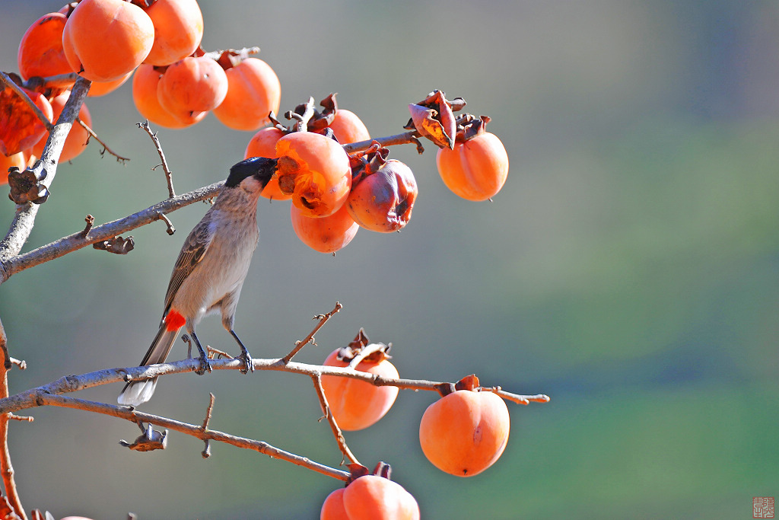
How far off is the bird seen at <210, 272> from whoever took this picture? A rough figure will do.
73 cm
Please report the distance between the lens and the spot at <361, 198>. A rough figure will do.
52 cm
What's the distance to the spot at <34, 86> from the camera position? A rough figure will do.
55 cm
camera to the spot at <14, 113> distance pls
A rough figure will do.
54 cm
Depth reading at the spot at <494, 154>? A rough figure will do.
56 cm
